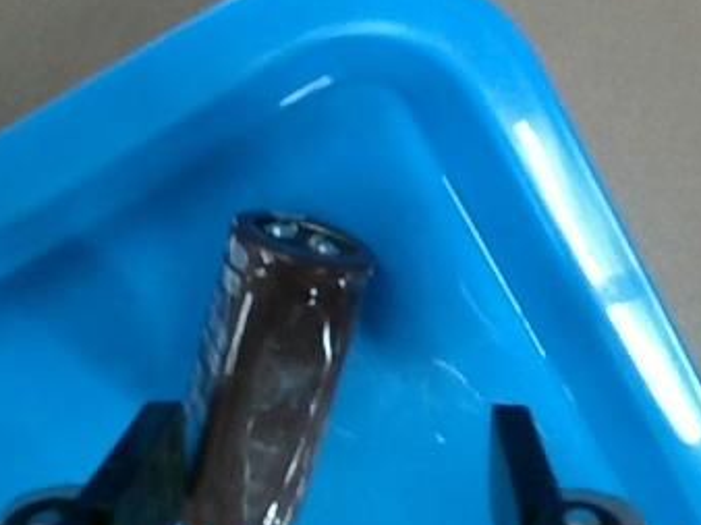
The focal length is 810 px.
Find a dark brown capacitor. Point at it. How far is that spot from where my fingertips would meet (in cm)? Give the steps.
Where the fingertips would meet: pixel (335, 468), depth ≈ 16.4 cm
Dark brown capacitor: pixel (293, 279), depth ≈ 14.7 cm
Forward = object depth − fingertip depth = 14.7 − 16.4 = -1.7 cm
Right of the fingertips ≈ -0.7 cm
Down from the fingertips ≈ -4.1 cm
Distance = √(forward² + right² + down²) = √((-1.7)² + (-0.7)² + (-4.1)²) = 4.5 cm
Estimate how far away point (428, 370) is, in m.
0.183
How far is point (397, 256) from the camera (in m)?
0.176
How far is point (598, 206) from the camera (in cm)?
14.6
